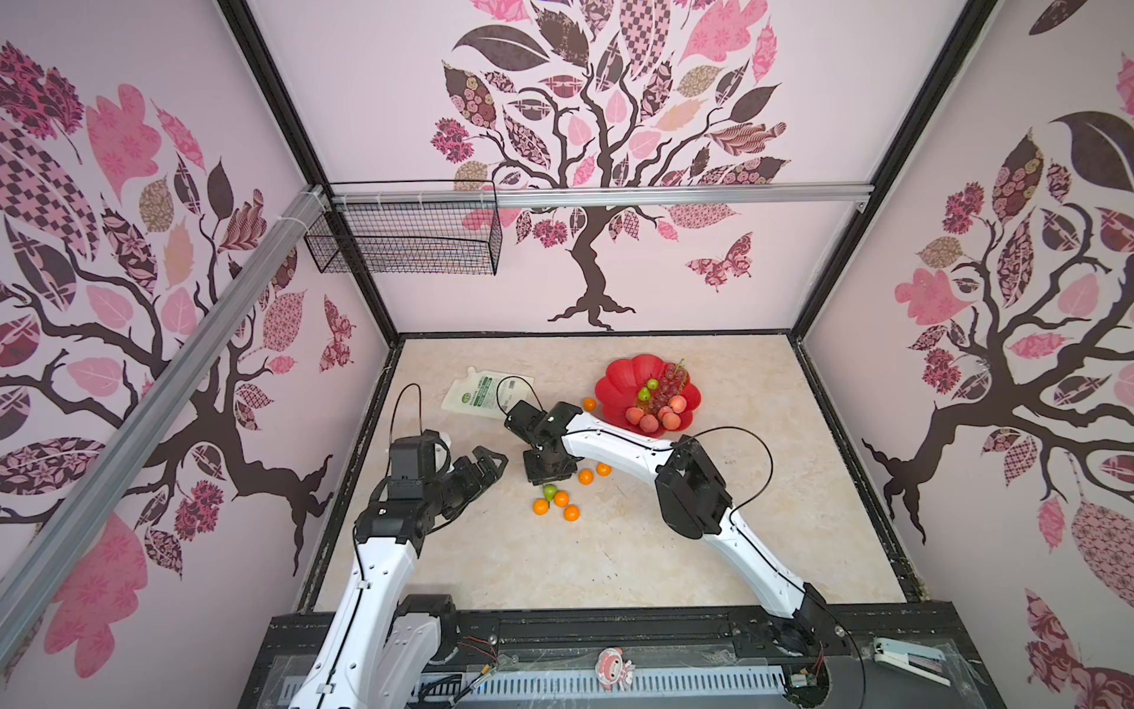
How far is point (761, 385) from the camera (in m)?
1.122
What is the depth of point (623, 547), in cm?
86.5
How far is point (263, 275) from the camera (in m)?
0.720
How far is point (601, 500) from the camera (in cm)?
92.2
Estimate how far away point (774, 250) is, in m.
1.101
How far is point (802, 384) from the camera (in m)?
1.124
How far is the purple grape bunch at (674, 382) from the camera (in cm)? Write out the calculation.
Edge pixels: (667, 406), (681, 359)
Actual size ~ 12.7 cm
Apparent size = sqrt((681 - 667)**2 + (406 - 359)**2) = 49 px
Focal length ~ 430 px
Distance from the camera = focal length * actual size / apparent size = 430 * 12.7 / 49 = 111.4 cm
